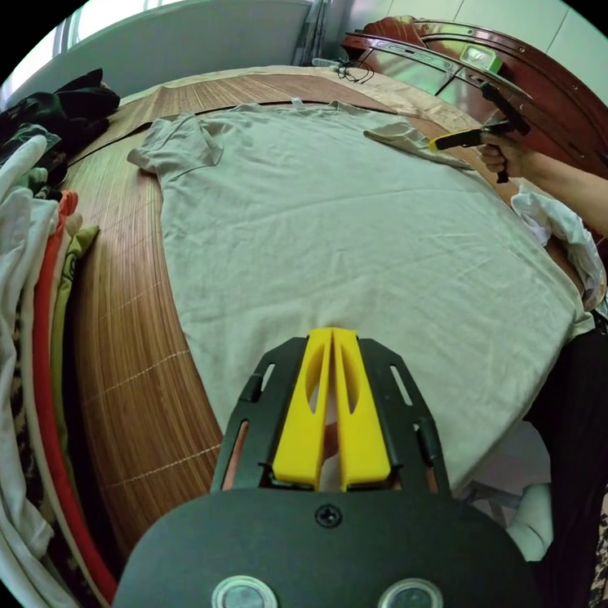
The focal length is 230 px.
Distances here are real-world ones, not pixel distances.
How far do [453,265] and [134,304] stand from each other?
14.19 inches

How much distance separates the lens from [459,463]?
0.137 meters

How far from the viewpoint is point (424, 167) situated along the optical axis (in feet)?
1.302

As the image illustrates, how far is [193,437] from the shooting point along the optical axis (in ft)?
0.454

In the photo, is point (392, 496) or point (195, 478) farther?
point (195, 478)

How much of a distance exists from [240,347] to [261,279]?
2.68 inches

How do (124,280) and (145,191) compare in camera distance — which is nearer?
(124,280)

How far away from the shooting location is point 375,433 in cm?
6.5

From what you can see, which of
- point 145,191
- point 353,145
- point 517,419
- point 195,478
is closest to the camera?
point 195,478

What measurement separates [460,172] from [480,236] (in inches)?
10.23

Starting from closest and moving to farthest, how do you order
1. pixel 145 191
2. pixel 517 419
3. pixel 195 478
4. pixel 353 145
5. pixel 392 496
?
pixel 392 496, pixel 195 478, pixel 517 419, pixel 145 191, pixel 353 145

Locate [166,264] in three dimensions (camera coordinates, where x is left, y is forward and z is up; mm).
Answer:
(138, 211, 42)

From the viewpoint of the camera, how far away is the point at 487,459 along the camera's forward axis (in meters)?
0.142

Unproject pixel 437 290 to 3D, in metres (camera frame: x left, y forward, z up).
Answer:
(-0.149, 0.231, 0.019)

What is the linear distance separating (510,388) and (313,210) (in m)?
0.311

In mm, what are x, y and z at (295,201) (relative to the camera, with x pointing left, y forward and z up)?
(12, 280, 129)

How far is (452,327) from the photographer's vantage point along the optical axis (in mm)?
208

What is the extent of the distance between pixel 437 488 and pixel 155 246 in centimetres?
29.3

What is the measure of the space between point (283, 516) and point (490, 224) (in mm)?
503

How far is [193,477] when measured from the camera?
12.4cm

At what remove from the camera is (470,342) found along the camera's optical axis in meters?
0.201

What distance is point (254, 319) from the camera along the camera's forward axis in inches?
7.56

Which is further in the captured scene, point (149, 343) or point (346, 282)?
point (346, 282)
